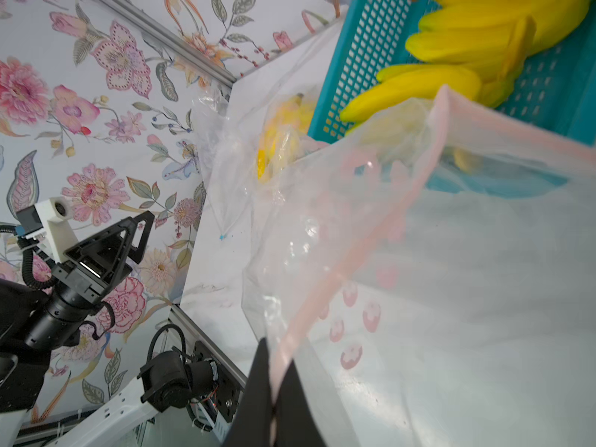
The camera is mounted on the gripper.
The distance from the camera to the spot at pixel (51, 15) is 51cm.
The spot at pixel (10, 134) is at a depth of 48cm.
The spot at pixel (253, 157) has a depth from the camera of 63cm.
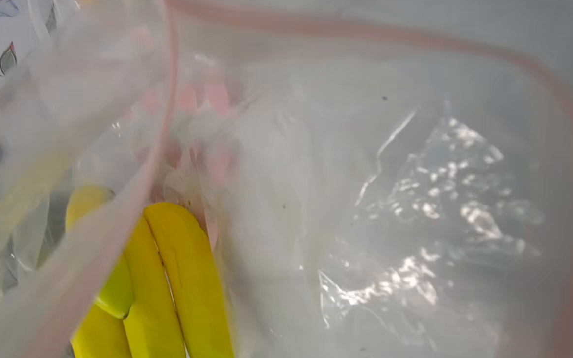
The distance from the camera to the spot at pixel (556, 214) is 10cm.
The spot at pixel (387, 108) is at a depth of 13cm.
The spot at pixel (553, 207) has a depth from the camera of 10cm.
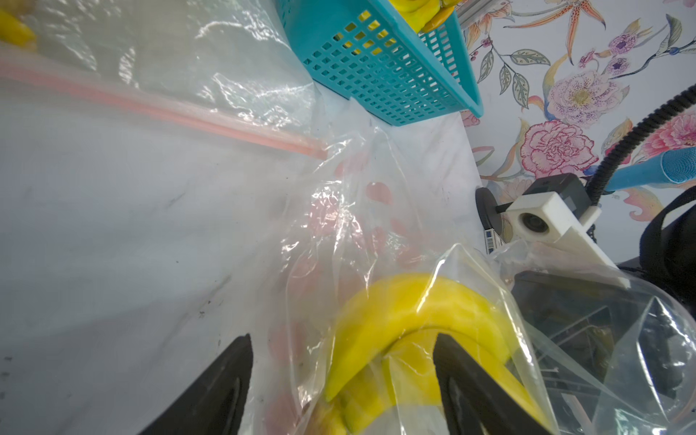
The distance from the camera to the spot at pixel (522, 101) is 62cm.
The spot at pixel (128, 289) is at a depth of 11cm.
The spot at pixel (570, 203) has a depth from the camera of 18cm.
